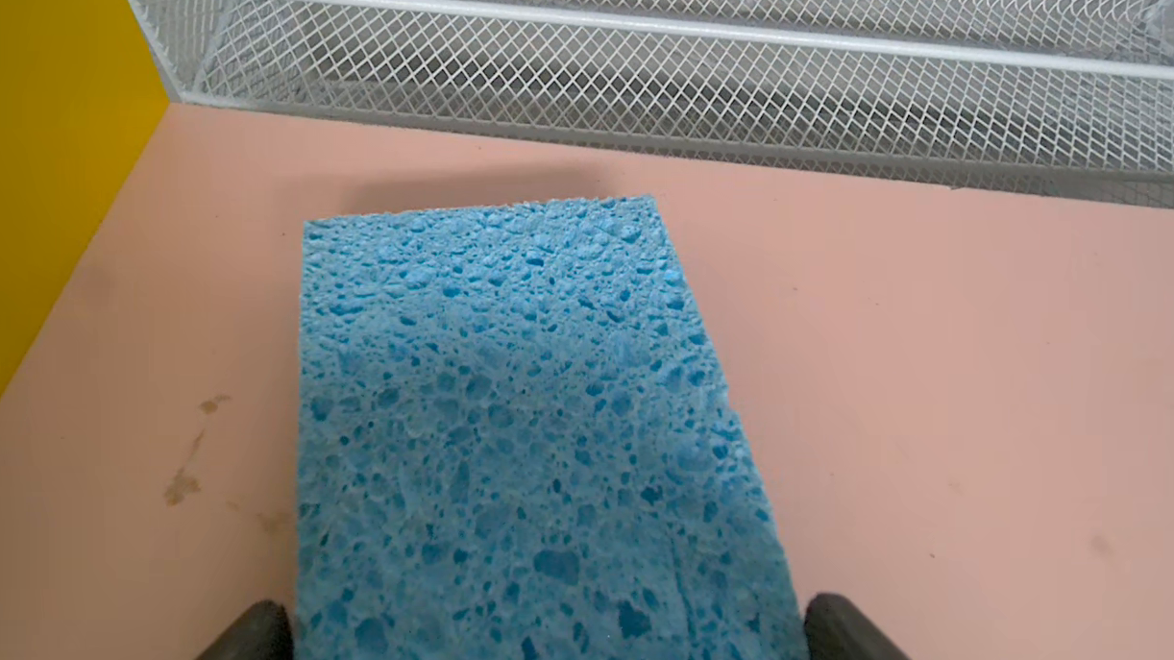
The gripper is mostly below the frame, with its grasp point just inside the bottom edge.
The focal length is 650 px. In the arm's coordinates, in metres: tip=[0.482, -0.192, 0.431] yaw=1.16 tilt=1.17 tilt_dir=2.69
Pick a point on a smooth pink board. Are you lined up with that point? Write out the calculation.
Smooth pink board: at (1025, 427)
Spot straight below the gripper: (542, 648)
Gap right in the picture ≈ 0.104 m
Gap up in the picture ≈ 0.042 m
Picture right, in the arm's axes = (cos(yaw), sin(yaw)) = (cos(1.16), sin(1.16)) = (0.399, 0.917)
Picture up, in the arm's axes = (-sin(yaw), cos(yaw)) = (-0.917, 0.399)
Move = gap right · picture right + gap up · picture up = 0.104 · (0.399, 0.917) + 0.042 · (-0.917, 0.399) = (0.003, 0.112) m
Goal = tip + move = (0.482, -0.192) + (0.003, 0.112) = (0.485, -0.080) m
Length of the move = √(0.003² + 0.112²) = 0.112 m
Lined up (within 0.02 m)? 0.112 ≥ 0.02, so no
